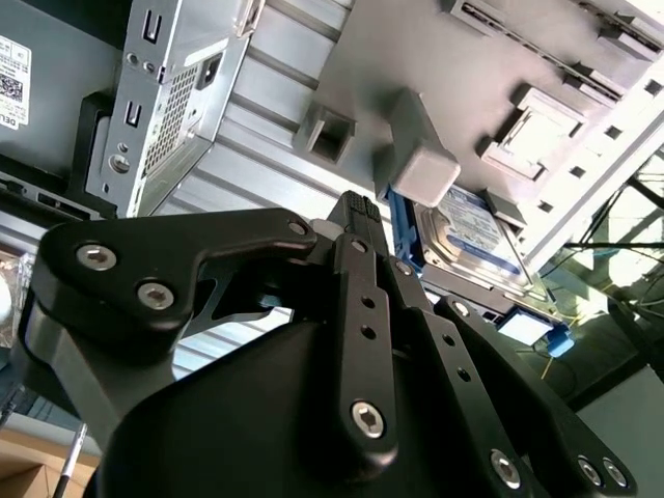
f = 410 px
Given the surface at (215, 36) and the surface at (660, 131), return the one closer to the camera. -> The surface at (215, 36).
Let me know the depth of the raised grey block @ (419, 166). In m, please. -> 0.212 m.
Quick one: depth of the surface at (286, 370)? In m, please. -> 0.076 m.
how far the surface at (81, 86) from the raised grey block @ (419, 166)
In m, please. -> 0.165 m.
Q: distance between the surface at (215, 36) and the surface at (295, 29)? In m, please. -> 0.114 m.
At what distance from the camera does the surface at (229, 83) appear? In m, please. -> 0.325 m.
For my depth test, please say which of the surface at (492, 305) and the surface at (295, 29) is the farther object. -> The surface at (295, 29).
